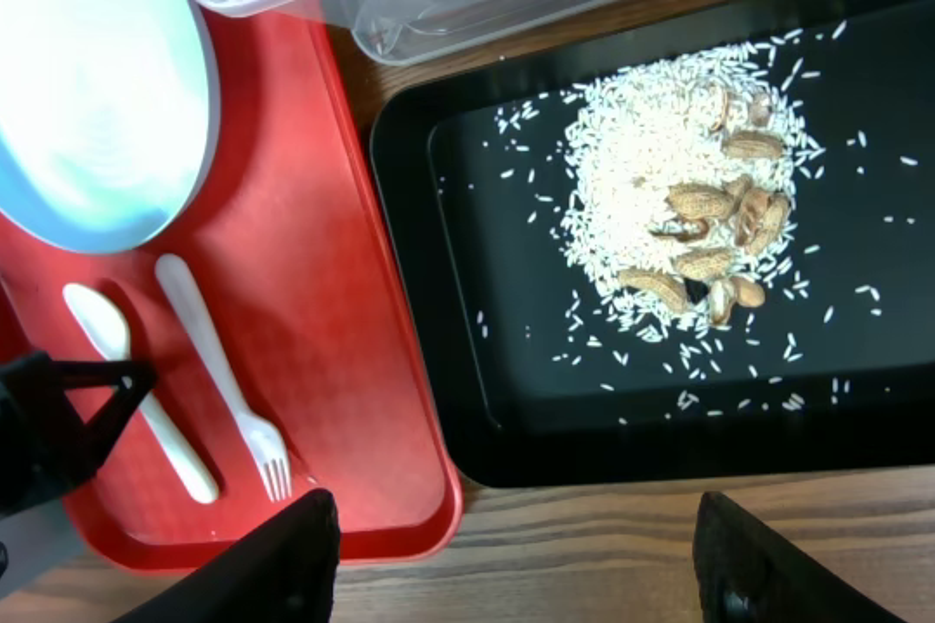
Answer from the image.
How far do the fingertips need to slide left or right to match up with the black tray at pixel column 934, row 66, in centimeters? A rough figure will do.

16 cm to the right.

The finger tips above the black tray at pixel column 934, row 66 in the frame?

No.

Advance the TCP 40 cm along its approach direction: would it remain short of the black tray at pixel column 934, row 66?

No.

